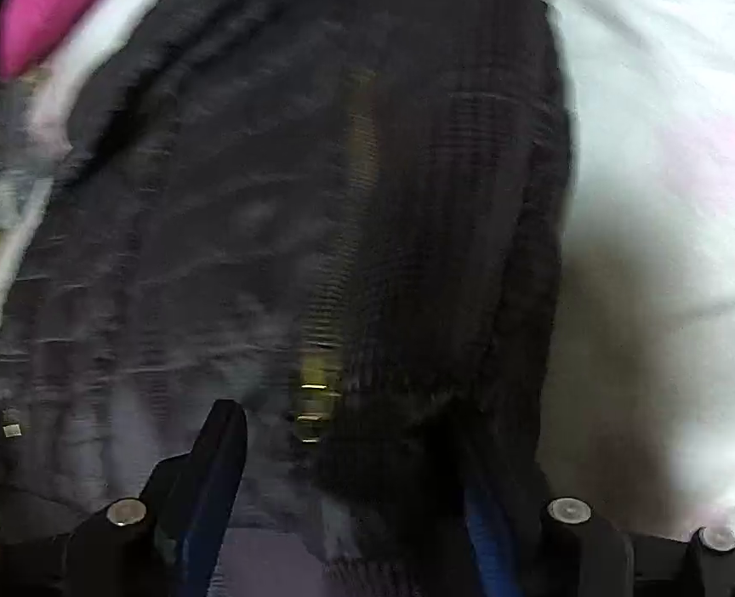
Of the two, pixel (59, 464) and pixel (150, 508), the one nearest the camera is pixel (150, 508).
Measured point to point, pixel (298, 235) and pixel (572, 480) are 5.3 inches apart.
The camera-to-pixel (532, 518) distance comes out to 3.2 inches.
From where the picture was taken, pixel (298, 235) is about 8.0 inches away.
